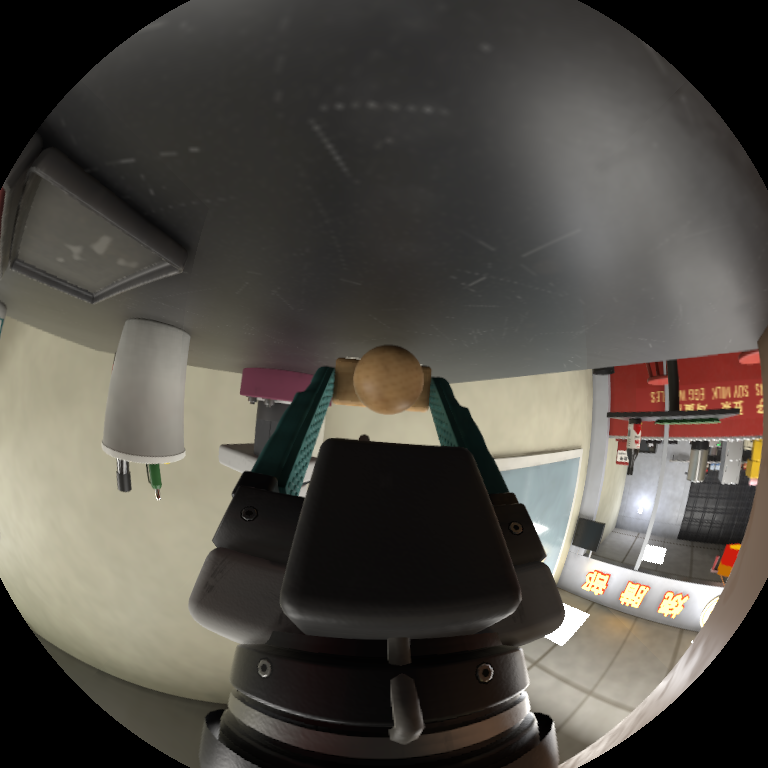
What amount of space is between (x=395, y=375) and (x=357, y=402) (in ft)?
0.209

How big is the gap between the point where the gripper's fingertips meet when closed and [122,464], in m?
0.554

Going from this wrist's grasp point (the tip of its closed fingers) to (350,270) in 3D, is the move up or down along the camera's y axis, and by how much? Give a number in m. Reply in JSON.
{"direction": "up", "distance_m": 0.040}

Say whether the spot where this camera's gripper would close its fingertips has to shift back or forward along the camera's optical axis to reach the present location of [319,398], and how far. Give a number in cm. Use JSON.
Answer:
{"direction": "back", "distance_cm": 4.3}

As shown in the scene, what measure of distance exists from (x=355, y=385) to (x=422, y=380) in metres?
0.029

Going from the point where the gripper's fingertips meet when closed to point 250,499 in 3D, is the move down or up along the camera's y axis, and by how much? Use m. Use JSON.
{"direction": "down", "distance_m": 0.030}

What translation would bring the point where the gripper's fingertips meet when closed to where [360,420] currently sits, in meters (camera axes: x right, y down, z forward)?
(-0.098, 0.154, 0.912)

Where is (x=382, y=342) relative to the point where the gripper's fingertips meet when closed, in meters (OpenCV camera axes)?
(0.000, -0.028, 0.009)

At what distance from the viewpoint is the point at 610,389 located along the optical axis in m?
2.063

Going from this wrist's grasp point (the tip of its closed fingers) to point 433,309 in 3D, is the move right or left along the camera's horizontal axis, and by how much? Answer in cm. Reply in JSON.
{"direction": "right", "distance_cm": 2.4}

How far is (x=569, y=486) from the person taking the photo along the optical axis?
183.2 centimetres

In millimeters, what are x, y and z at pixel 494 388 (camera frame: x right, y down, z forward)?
(654, 27, 1441)

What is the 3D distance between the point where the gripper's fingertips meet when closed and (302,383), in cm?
24.4

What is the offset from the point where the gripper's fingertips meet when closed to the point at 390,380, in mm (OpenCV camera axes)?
(4, -1, -68)

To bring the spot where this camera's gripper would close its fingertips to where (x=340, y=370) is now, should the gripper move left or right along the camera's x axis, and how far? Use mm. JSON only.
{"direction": "left", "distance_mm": 26}

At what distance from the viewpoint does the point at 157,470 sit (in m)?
0.140

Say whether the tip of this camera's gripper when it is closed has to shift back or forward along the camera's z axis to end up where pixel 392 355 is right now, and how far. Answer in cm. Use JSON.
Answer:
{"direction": "back", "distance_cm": 6.3}

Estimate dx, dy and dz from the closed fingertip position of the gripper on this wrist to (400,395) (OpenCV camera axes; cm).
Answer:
(0.8, 0.5, -6.4)

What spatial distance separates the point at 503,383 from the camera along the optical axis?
1481mm
